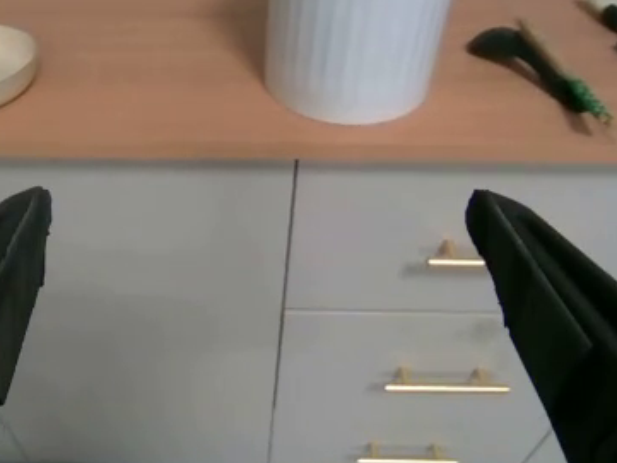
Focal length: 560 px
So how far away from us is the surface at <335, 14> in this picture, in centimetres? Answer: 36.4 cm
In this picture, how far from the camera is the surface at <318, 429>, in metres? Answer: 0.758 m
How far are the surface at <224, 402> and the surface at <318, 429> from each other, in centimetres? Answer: 14.4 cm
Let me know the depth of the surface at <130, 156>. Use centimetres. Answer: 38.8 cm
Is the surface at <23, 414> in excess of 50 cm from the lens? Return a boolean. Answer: true
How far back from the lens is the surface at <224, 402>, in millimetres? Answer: 691 mm
